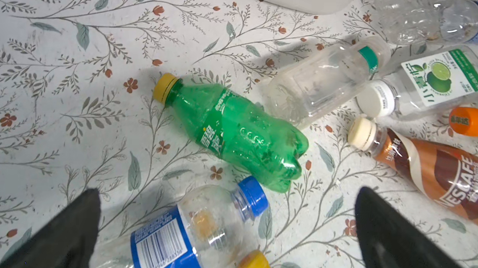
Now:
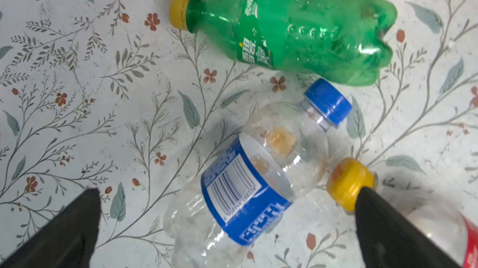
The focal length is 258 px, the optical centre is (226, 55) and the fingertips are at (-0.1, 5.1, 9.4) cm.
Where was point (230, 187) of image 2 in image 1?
[159, 247]
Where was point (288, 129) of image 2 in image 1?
[213, 215]
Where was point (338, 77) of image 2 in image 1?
[262, 180]
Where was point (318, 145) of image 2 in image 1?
[235, 234]
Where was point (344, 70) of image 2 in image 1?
[267, 177]
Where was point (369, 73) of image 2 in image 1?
[283, 183]
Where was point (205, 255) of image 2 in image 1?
out of view
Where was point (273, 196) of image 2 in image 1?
[193, 265]
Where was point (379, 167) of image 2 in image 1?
out of view
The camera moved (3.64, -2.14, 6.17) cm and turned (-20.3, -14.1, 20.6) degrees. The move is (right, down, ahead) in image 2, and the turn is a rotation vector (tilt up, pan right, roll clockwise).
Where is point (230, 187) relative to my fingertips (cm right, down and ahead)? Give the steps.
In image 1: (159, 247)
Lens distortion: small
With the camera's turn undone = (159, 247) rotated by (20.3, 14.1, -20.6) degrees = (273, 130)
Parallax in y = 130 - 187 = -57 px
Pixels from centre = 130 - 55 = 75 px
Depth = (focal length * move down - pixels from centre * move ahead) / parallax = (258 * (-2.14) - 75 * 6.17) / (-57) = (-552.12 - 462.75) / (-57) = -1014.87 / (-57) = 17.8 cm
Right of the camera ~ 0.3 cm
Down from the camera ~ 8.6 cm
From the fingertips = (right, down, depth) - fingertips = (0.3, 8.6, 17.8) - (-0.1, 5.1, 9.4) = (0.4, 3.5, 8.4) cm
Would closing now pinch that exact spot? no
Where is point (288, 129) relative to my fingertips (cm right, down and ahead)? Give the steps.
In image 1: (213, 215)
Lens distortion: small, but non-square pixels can throw off triangulation
Depth by eye ~ 17.4 cm
Right of the camera ~ 4.2 cm
Down from the camera ~ 4.6 cm
From the fingertips = (right, down, depth) - fingertips = (4.2, 4.6, 17.4) - (-0.1, 5.1, 9.4) = (4.3, -0.5, 8.0) cm
Would closing now pinch that exact spot? no
